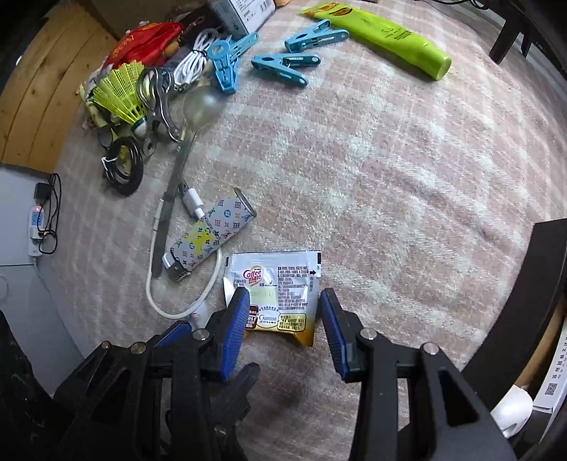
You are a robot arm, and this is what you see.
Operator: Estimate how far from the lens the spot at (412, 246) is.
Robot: The spot at (412, 246) sits about 113 millimetres away.
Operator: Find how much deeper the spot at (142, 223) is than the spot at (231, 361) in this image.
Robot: 90 millimetres behind.
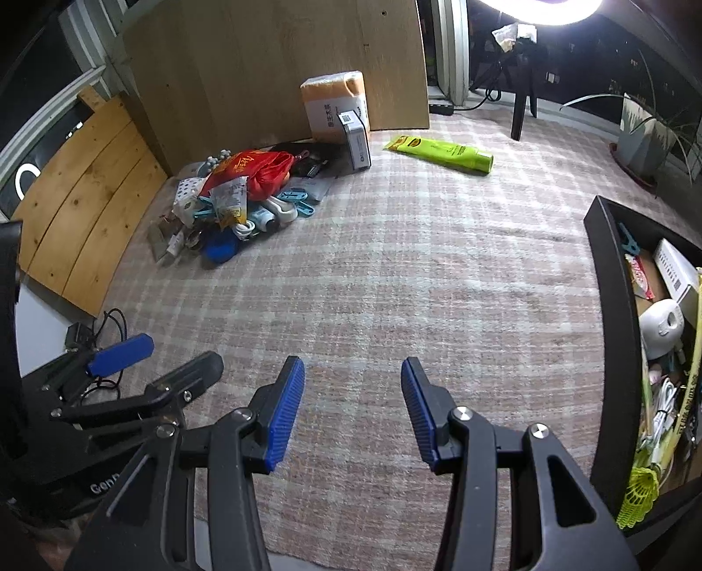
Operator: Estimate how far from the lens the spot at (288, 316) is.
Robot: The spot at (288, 316) sits about 250 millimetres away.
